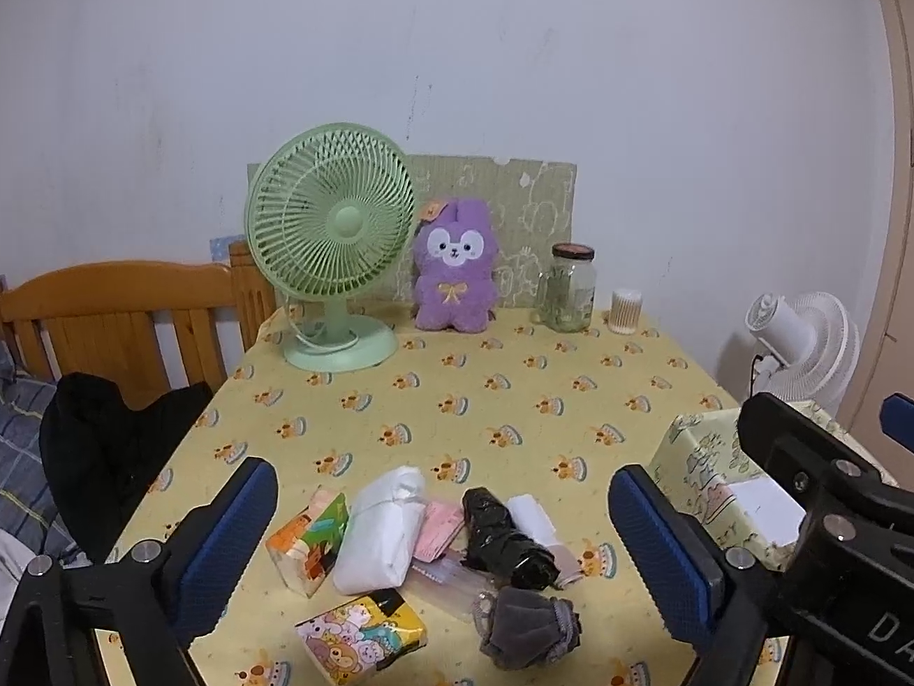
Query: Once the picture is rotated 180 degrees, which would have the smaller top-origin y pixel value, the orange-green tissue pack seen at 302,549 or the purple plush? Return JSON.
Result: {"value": "the orange-green tissue pack"}
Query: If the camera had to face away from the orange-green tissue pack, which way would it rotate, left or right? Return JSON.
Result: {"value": "right"}
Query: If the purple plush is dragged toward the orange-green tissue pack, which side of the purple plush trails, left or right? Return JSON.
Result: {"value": "right"}
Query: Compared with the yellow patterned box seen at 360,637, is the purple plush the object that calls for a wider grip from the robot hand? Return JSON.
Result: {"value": "yes"}
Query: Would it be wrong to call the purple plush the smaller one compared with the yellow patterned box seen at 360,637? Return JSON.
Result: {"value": "yes"}
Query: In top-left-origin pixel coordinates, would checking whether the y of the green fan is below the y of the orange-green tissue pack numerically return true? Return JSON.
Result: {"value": "yes"}
